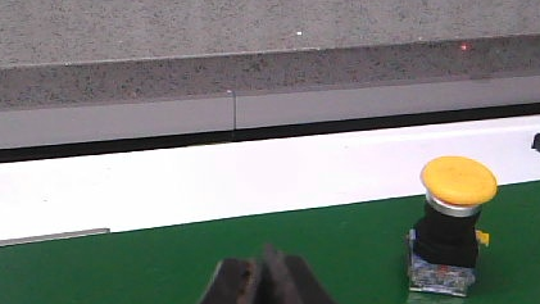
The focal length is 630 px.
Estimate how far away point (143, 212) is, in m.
0.523
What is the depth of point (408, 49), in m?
0.571
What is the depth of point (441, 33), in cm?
57.8
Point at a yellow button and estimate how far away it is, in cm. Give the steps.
Pixel: (457, 181)
Endpoints: (422, 180), (495, 180)
Size in pixels = 495 − 422 = 73 px
True size ≈ 3.6 cm
Depth = focal length × true size ÷ size in pixels = 630 × 3.6 ÷ 73 = 31.1 cm
